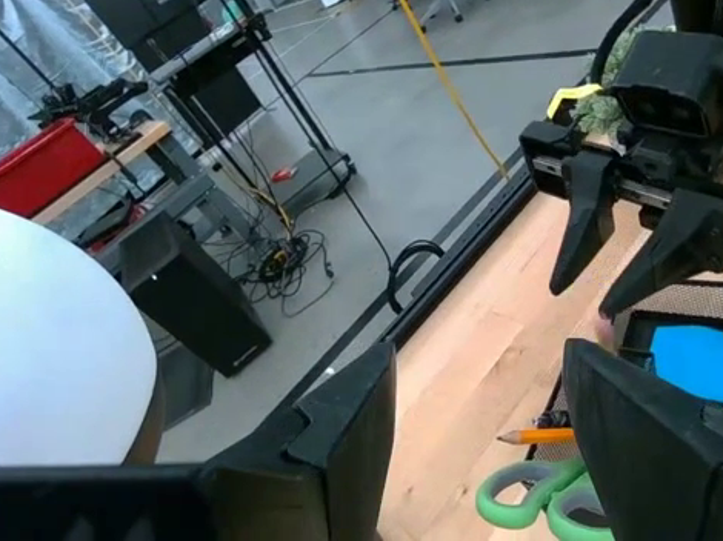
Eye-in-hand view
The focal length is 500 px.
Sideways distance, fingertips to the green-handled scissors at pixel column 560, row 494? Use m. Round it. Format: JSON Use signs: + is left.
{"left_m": -0.05}

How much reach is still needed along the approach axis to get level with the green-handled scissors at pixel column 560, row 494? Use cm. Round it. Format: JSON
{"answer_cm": 10}

